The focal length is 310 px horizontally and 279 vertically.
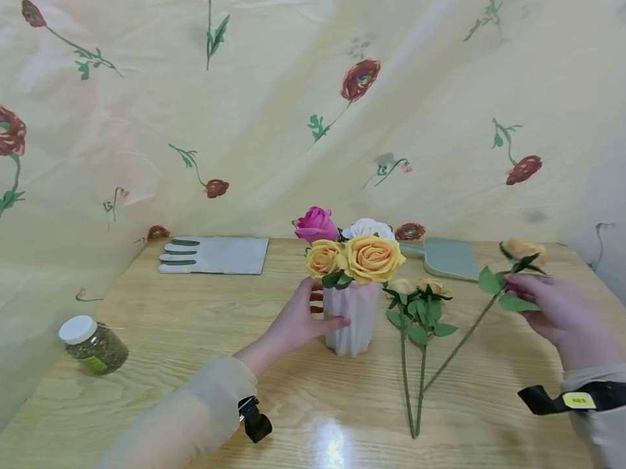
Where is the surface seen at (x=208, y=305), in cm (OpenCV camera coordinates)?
(-21.1, 15.9, 60.9)

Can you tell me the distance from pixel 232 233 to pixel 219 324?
0.273 metres

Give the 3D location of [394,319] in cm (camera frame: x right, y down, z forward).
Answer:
(14.5, 16.9, 56.2)

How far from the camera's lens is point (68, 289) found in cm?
53.4

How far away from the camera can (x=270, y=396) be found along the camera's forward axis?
466 millimetres

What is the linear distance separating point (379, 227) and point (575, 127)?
46.2 centimetres

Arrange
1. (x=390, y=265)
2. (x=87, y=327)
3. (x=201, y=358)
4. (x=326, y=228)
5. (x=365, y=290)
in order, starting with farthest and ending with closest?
1. (x=201, y=358)
2. (x=87, y=327)
3. (x=365, y=290)
4. (x=326, y=228)
5. (x=390, y=265)

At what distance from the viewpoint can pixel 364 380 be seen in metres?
0.482

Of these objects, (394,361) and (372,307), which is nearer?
(372,307)

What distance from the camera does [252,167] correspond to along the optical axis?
630 millimetres

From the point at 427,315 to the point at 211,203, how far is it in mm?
517

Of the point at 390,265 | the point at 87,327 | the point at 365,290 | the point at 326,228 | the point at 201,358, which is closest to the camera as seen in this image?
the point at 390,265

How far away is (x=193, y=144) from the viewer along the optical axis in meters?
0.598

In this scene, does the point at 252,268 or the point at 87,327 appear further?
the point at 252,268

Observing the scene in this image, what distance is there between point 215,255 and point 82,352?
0.327m

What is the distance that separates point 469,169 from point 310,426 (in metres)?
0.560

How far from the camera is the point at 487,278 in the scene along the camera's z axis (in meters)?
0.447

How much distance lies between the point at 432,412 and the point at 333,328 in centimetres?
19.6

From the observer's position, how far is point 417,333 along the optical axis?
52.9 cm

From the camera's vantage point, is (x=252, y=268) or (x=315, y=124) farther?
(x=252, y=268)

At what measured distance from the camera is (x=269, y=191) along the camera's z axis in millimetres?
671

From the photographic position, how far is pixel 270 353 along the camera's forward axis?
399 mm

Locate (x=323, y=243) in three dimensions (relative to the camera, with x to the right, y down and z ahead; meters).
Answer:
(0.012, 0.012, 0.356)
